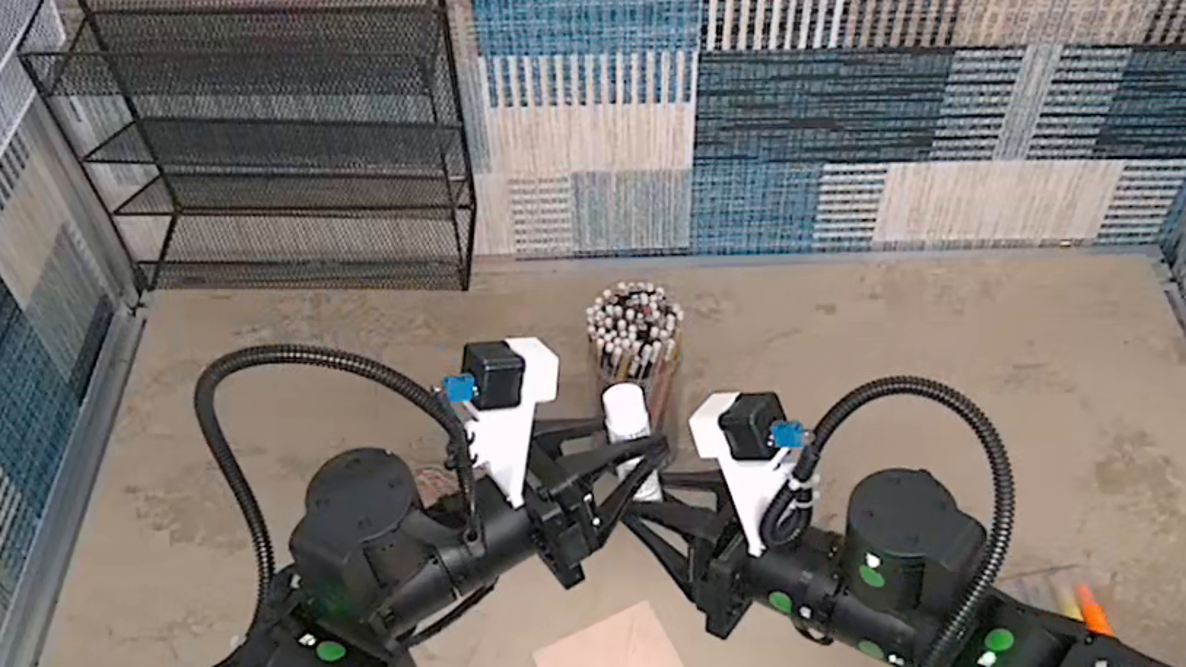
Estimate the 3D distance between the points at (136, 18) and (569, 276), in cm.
49.9
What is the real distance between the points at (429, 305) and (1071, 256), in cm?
72.0
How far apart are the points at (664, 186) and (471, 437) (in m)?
0.639
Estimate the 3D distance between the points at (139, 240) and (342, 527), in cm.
79.3
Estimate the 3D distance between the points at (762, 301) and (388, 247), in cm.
41.8
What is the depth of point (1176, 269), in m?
1.253
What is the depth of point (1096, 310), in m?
1.182
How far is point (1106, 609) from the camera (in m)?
0.952
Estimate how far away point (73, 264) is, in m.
1.171
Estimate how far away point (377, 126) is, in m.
1.128
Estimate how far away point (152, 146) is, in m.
1.099
